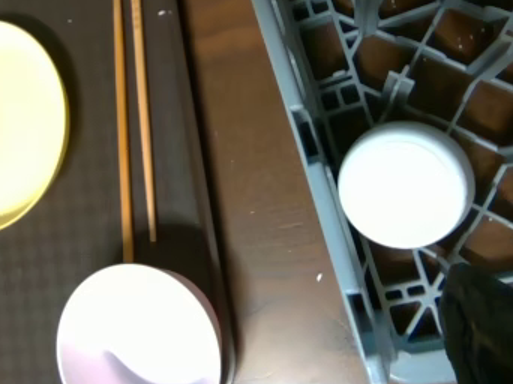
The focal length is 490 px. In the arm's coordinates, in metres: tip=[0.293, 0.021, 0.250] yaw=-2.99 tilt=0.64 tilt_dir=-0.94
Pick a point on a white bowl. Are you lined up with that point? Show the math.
White bowl: pixel (140, 336)
Where the gripper would land if lowered vertically: (315, 228)
Offset right in the image ~ -0.129 m
Offset up in the image ~ -0.083 m
Image right, in the arm's axes = (cos(yaw), sin(yaw)) = (cos(-2.99), sin(-2.99)) = (-0.989, -0.151)
Image up, in the arm's axes = (-sin(yaw), cos(yaw)) = (0.151, -0.989)
Move = offset right * image right + offset up * image up = -0.129 * (-0.989, -0.151) + (-0.083) * (0.151, -0.989) = (0.115, 0.102) m
New position = tip + move = (0.293, 0.021) + (0.115, 0.102) = (0.408, 0.123) m
Length of the move = sqrt(0.115**2 + 0.102**2) = 0.154 m
Lined up (within 0.02 m)? 0.154 >= 0.02, so no
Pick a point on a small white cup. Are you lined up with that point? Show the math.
Small white cup: pixel (407, 177)
Where the gripper would land if lowered vertically: (315, 228)
Offset right in the image ~ 0.052 m
Offset up in the image ~ 0.030 m
Image right, in the arm's axes = (cos(yaw), sin(yaw)) = (cos(-2.99), sin(-2.99)) = (-0.989, -0.151)
Image up, in the arm's axes = (-sin(yaw), cos(yaw)) = (0.151, -0.989)
Move = offset right * image right + offset up * image up = 0.052 * (-0.989, -0.151) + 0.030 * (0.151, -0.989) = (-0.047, -0.038) m
New position = tip + move = (0.293, 0.021) + (-0.047, -0.038) = (0.246, -0.017) m
Length of the move = sqrt((-0.047)**2 + (-0.038)**2) = 0.060 m
Lined up (within 0.02 m)? 0.060 >= 0.02, so no
